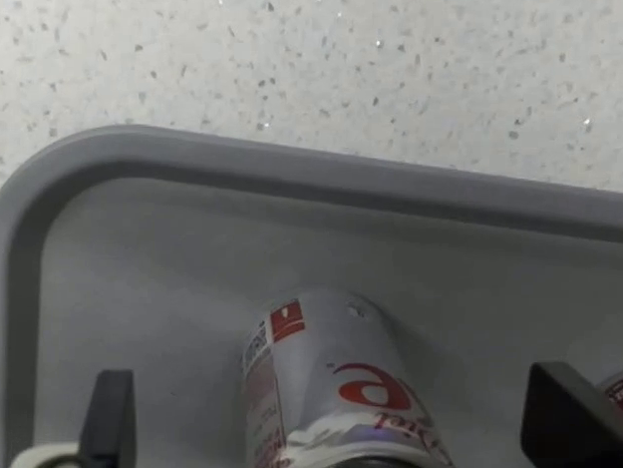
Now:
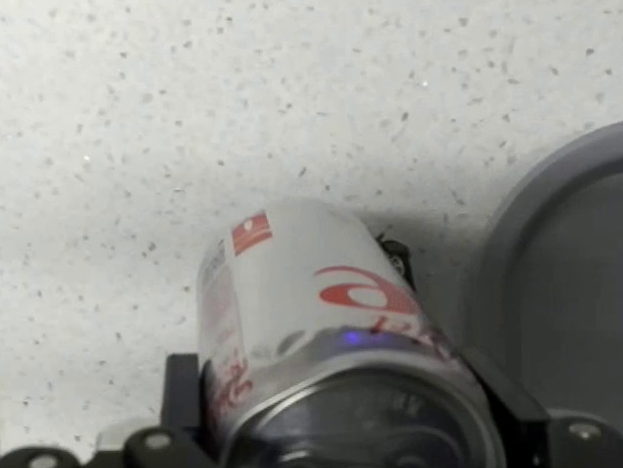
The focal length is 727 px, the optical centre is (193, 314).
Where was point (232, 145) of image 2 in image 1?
out of view
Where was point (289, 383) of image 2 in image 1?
moved
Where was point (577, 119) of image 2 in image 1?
[120, 111]
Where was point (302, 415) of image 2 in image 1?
moved
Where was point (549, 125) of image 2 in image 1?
[93, 108]
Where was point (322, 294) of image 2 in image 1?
moved
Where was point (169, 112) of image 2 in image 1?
out of view
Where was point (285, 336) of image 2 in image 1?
moved
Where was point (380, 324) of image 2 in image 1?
moved
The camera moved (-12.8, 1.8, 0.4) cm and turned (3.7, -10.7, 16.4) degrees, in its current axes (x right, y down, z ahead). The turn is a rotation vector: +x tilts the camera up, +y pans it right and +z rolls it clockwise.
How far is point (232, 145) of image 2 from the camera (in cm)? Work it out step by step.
In image 1: out of view, so can't triangulate
Depth by eye ≈ 26.8 cm
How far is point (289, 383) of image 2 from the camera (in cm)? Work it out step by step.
In image 1: it moved, so can't triangulate
Depth by eye ≈ 13.5 cm
